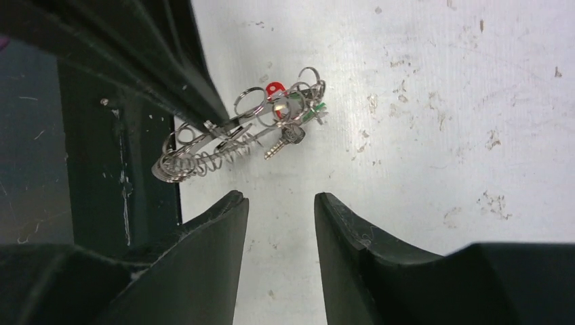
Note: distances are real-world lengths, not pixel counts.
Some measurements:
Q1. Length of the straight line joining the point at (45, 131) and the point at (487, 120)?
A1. Measured in 3D, the distance from the point at (45, 131) to the point at (487, 120) is 20.1 in.

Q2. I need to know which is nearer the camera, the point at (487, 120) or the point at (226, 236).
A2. Between the point at (226, 236) and the point at (487, 120), the nearer to the camera turns out to be the point at (226, 236).

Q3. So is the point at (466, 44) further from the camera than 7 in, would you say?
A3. Yes.

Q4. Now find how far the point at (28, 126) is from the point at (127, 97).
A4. Measured in 3D, the distance from the point at (127, 97) to the point at (28, 126) is 5.3 in.

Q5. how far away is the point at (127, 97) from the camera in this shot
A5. The point at (127, 97) has a depth from the camera of 13.5 in.

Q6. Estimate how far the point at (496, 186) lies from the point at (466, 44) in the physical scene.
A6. As the crow flies, the point at (466, 44) to the point at (496, 186) is 6.1 in.

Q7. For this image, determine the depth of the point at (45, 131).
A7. The point at (45, 131) has a depth from the camera of 13.9 in.

